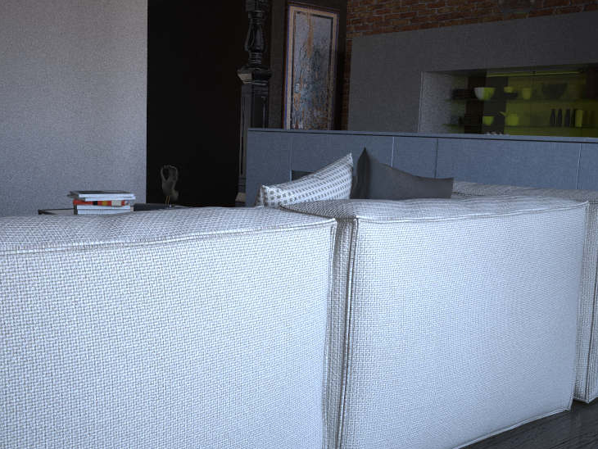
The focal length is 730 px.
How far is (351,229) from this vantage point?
1569mm

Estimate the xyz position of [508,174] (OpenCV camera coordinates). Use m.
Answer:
(1.02, -0.24, 3.60)

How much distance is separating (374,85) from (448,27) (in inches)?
38.7

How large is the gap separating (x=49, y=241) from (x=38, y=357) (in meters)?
0.19

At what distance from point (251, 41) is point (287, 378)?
167 inches

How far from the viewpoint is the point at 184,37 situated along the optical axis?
912 centimetres

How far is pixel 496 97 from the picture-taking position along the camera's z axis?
667cm

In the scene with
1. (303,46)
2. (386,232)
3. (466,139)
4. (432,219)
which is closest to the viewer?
(386,232)

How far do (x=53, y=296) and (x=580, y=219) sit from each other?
1622mm

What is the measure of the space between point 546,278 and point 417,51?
17.0ft

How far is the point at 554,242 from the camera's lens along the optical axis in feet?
6.82

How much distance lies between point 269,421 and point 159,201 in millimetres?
6863

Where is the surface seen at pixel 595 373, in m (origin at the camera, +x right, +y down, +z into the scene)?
(0.94, 0.47, 2.33)

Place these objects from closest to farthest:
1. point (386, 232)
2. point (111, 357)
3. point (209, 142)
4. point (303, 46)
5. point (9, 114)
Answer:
point (111, 357)
point (386, 232)
point (9, 114)
point (303, 46)
point (209, 142)

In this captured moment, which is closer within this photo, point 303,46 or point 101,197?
point 101,197

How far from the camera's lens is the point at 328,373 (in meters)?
1.62

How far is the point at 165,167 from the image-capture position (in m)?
3.79

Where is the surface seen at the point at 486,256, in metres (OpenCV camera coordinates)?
(0.47, 0.08, 1.86)

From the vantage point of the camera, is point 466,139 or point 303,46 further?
point 303,46

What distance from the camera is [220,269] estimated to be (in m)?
1.32

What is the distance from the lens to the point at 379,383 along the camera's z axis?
1635 mm

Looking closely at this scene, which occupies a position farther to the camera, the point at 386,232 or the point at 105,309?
the point at 386,232

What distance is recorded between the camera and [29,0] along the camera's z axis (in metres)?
6.11
